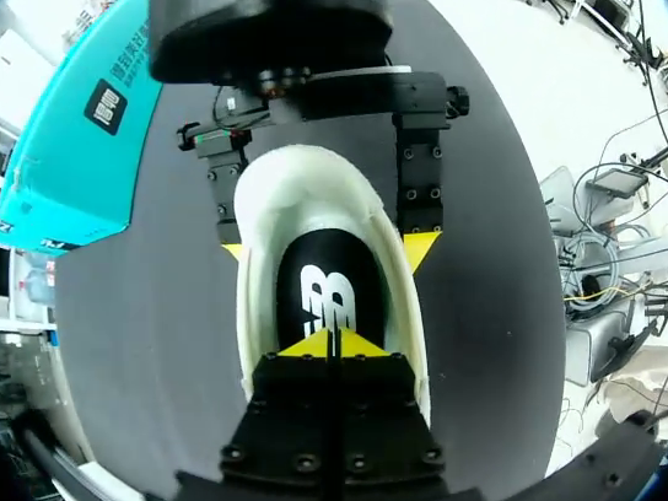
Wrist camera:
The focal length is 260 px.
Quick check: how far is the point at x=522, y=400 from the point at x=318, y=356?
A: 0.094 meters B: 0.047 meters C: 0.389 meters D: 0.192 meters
D
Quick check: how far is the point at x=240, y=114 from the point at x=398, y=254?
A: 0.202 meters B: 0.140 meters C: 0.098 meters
C
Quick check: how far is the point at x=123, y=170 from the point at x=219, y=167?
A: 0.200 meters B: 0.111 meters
A
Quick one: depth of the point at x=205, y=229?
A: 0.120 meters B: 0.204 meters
B
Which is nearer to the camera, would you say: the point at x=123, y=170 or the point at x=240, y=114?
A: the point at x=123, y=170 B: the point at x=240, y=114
B
